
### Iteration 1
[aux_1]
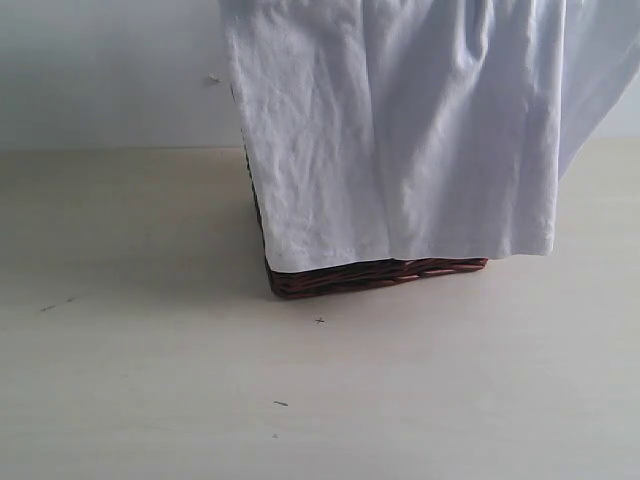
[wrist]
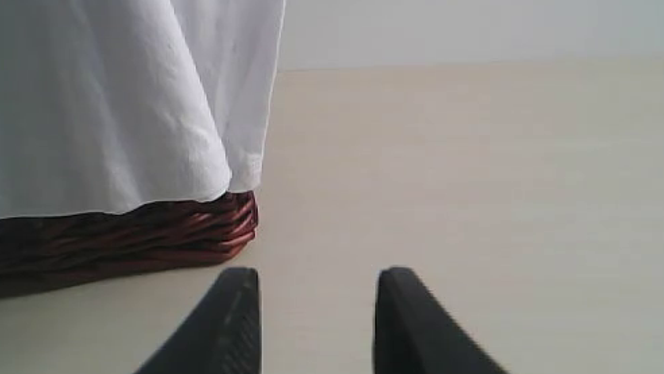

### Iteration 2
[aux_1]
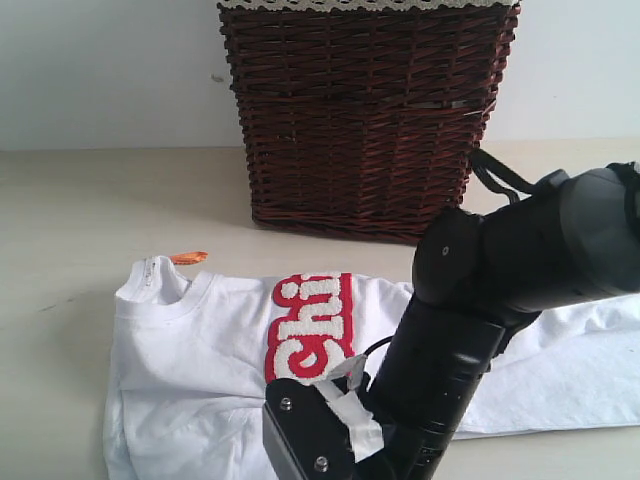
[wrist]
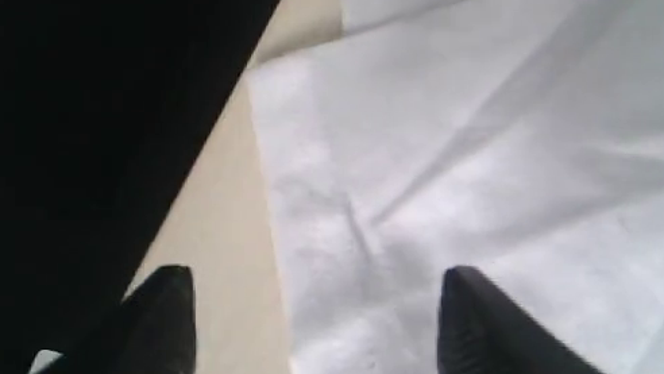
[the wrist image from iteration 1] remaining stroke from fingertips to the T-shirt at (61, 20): 17.7 cm

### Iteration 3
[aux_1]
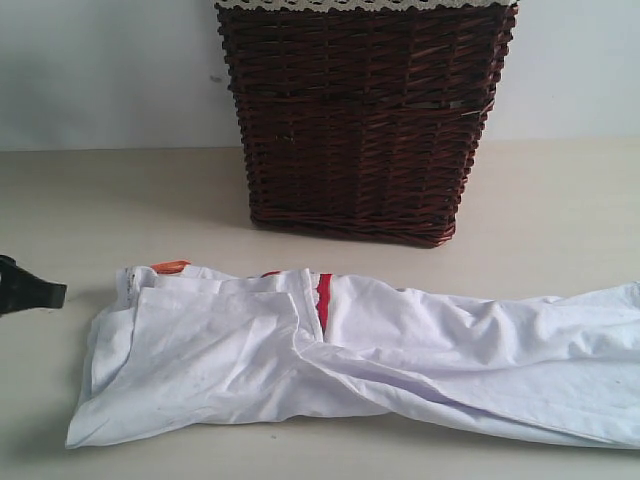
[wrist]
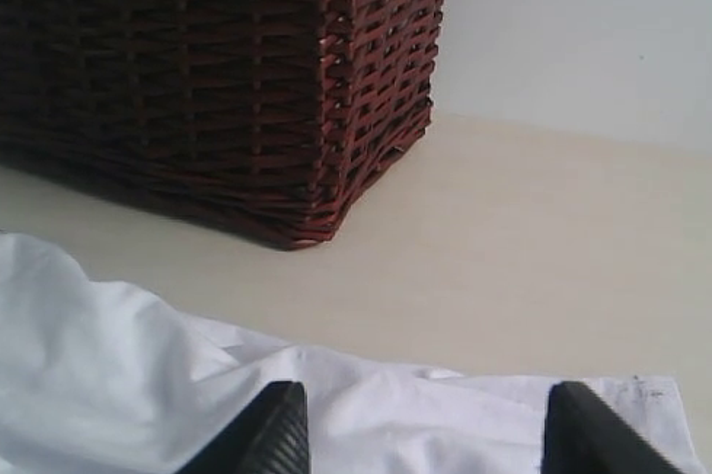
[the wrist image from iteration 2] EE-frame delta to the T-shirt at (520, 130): right 5.1 cm / up 1.5 cm / forward 5.1 cm
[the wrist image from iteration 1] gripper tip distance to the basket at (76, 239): 32.8 cm
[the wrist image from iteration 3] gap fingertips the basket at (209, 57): 33.8 cm
